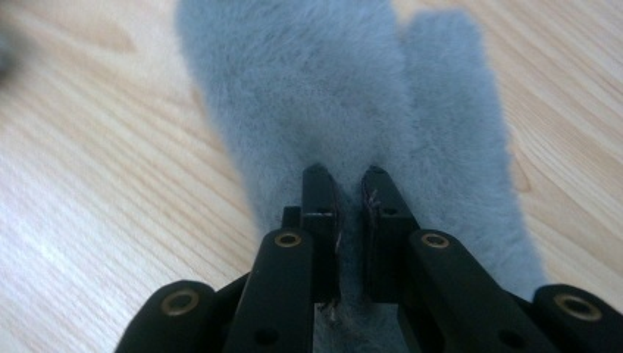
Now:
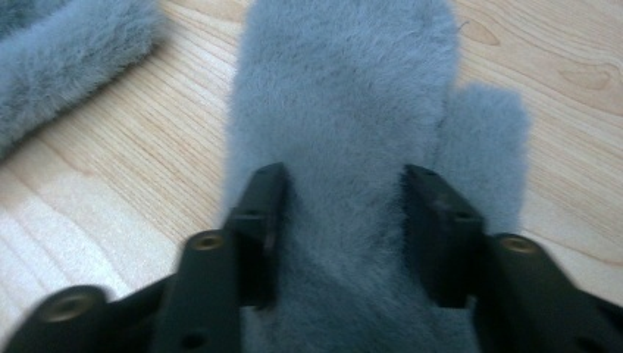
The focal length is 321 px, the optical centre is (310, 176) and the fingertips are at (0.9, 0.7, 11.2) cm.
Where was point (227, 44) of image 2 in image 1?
[95, 76]
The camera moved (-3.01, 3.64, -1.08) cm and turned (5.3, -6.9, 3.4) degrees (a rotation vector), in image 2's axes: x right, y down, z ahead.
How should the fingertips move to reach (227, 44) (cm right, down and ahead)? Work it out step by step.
Match in image 1: (95, 76)
Lens distortion: small
With the camera's turn undone = (95, 76) rotated by (-5.3, 6.9, -3.4) degrees = (147, 124)
Disparity in x = 147 - 227 = -80 px
Pixels from centre = 147 - 310 = -163 px
Depth = (focal length * move right - pixels from centre * move ahead) / disparity = (321 * (-3.01) - (-163) * (-1.08)) / (-80) = (-966.21 - 176.04) / (-80) = -1142.25 / (-80) = 14.3 cm
Right of the camera = (x - centre x) * depth / focal length = (227 - 310) * 14.3 / 321 = -3.7 cm
Down from the camera = (y - centre y) * depth / focal length = (44 - 176) * 14.3 / 321 = -5.9 cm
From the fingertips = (right, down, depth) - fingertips = (-3.7, -5.9, 14.3) - (0.9, 0.7, 11.2) = (-4.6, -6.6, 3.1) cm
Between the fingers? no
